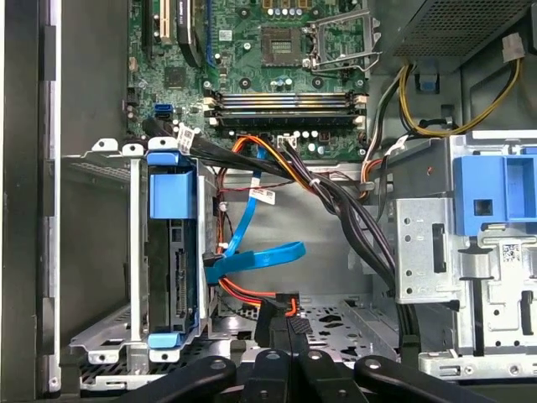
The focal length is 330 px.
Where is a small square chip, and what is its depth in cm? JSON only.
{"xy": [174, 75], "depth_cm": 33.8}
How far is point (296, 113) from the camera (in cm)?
31.4
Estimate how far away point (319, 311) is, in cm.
32.5
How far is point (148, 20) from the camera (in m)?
0.332
